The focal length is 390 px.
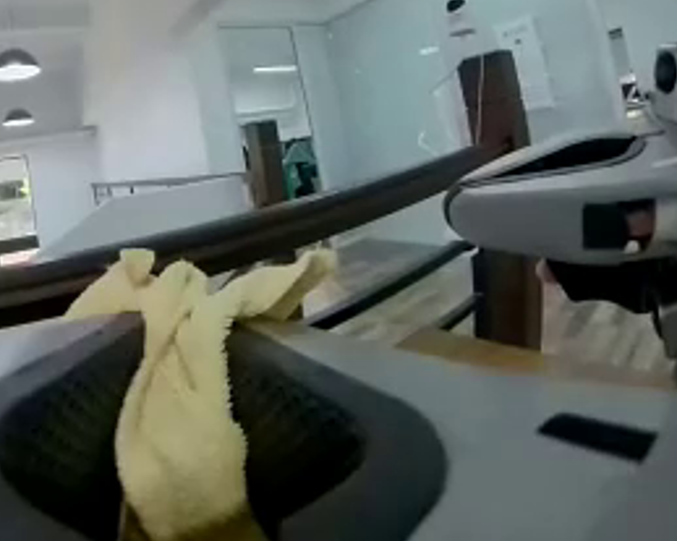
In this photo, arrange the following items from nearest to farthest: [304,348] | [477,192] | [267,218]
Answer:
[304,348], [477,192], [267,218]

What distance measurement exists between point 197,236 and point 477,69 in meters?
1.07

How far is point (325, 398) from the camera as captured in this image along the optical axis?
8.3 centimetres

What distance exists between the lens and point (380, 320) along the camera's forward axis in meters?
2.83

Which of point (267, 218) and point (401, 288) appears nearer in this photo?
point (267, 218)

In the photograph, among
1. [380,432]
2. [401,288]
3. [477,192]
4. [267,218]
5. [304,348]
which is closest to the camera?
[380,432]

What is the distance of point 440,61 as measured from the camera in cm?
324.2

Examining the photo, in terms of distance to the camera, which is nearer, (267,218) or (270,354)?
(270,354)

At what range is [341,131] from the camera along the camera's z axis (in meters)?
4.18

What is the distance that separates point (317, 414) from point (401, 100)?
155.73 inches

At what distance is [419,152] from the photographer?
3766 mm

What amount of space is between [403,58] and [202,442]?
3925 millimetres

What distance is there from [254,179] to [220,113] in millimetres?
1225

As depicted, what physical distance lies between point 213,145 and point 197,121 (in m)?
0.25

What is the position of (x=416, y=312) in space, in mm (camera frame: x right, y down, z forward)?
(511, 277, 2864)

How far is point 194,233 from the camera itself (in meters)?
0.57

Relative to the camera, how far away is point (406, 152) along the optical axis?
3856 millimetres

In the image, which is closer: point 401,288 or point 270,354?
point 270,354

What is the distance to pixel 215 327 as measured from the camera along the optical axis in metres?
0.10

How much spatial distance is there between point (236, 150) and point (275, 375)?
3.46m

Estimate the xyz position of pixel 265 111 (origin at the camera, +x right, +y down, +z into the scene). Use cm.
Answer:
(-63.5, -149.9, 358.4)

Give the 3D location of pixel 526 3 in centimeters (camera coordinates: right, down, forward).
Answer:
(154.5, -175.5, 259.7)

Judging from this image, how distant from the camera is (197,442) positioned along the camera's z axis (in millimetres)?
98
